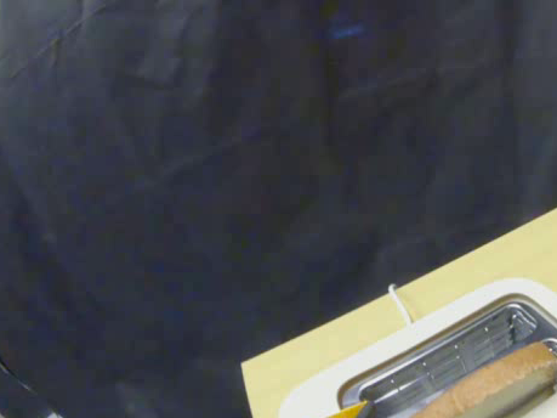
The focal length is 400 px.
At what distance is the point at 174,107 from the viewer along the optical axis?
2.018ft

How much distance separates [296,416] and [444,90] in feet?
2.011

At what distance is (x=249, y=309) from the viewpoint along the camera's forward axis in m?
0.791

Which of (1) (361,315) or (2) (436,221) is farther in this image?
(2) (436,221)

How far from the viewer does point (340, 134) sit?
65.1 centimetres

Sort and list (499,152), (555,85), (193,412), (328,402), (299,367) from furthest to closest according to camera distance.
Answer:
1. (193,412)
2. (499,152)
3. (555,85)
4. (299,367)
5. (328,402)

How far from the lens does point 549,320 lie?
0.179 m

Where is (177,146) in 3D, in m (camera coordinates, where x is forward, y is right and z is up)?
(0.645, -0.177, 0.116)

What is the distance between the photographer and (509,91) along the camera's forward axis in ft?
1.997

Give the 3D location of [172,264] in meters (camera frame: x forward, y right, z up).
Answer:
(0.739, -0.209, -0.106)

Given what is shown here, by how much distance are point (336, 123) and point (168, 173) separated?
296 millimetres

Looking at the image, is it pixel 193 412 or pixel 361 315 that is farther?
pixel 193 412

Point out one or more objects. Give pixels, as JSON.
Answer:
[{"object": "thin white cord", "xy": [398, 303]}]

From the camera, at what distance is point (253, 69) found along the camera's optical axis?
59.9 cm

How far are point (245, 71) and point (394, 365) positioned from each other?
53.6cm

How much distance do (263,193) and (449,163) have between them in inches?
13.32

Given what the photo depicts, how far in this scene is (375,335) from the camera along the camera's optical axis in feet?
1.427

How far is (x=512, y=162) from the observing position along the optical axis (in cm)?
67.0
